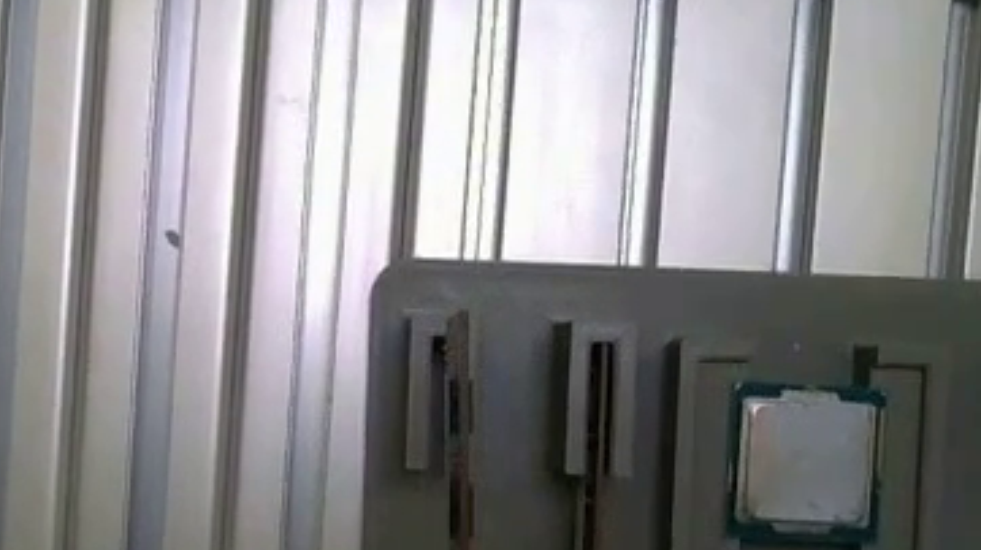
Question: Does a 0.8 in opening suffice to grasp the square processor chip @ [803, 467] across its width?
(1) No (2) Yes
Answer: 1

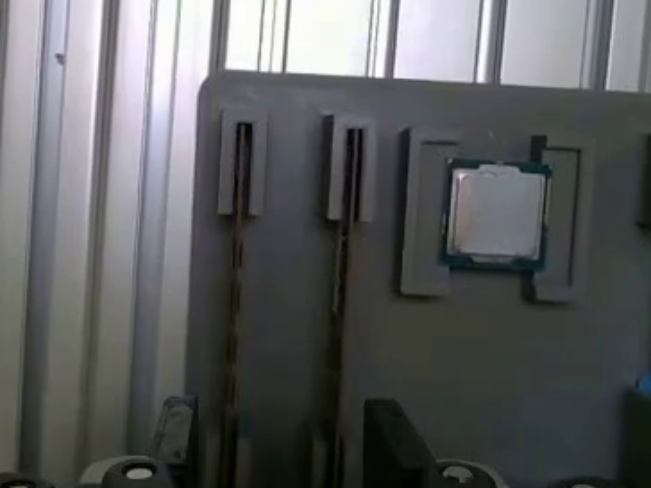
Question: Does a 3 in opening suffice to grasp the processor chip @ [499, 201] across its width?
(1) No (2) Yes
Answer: 2

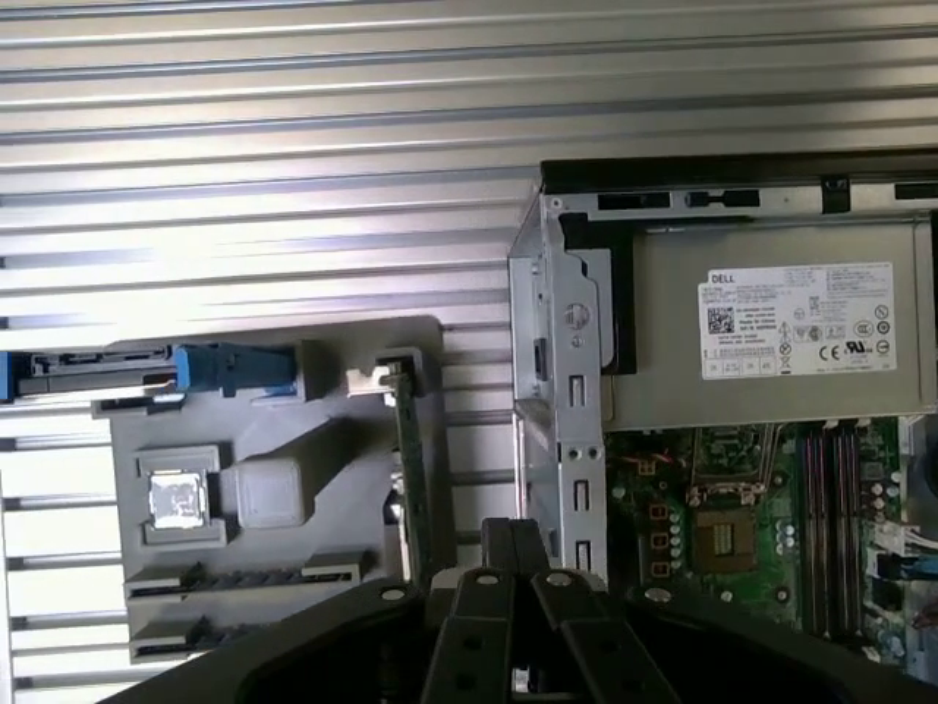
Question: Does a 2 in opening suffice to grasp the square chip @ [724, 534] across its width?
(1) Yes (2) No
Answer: 1

